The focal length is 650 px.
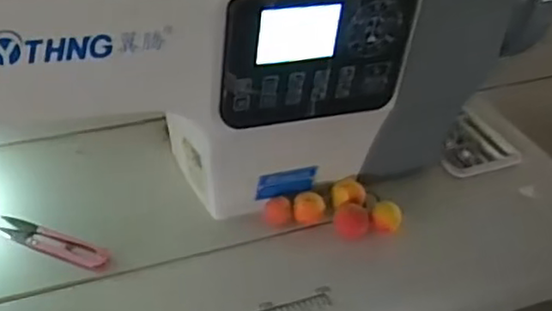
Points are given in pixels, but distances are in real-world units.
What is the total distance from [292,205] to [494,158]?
0.790 ft

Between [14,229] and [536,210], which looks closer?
[14,229]

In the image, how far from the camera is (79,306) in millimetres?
469

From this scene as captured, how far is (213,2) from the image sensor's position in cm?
42.5

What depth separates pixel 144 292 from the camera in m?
0.492

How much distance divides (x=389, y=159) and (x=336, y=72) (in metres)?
0.212

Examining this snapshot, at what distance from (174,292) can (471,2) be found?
0.349 m

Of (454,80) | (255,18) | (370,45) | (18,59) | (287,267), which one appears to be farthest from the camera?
(454,80)

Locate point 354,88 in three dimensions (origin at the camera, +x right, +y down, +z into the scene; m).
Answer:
(0.059, -0.051, 0.514)

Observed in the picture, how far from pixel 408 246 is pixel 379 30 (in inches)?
10.75

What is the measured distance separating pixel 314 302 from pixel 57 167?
0.877 feet

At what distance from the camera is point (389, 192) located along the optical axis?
69.0cm

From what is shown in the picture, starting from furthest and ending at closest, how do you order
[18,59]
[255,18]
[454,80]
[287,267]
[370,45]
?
[454,80], [287,267], [370,45], [255,18], [18,59]

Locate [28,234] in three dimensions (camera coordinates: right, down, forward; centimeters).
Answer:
(-20.3, 6.5, 51.2)

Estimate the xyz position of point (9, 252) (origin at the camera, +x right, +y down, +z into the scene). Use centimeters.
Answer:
(-21.3, 7.7, 49.7)

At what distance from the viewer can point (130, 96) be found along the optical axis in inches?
17.59

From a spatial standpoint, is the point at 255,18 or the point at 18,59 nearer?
the point at 18,59

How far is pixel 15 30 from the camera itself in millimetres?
384

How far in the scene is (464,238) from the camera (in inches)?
26.66

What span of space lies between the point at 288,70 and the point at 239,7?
0.063 metres

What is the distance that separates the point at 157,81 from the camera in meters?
0.445

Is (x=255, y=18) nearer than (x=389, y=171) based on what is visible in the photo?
Yes

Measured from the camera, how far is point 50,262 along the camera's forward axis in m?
0.497
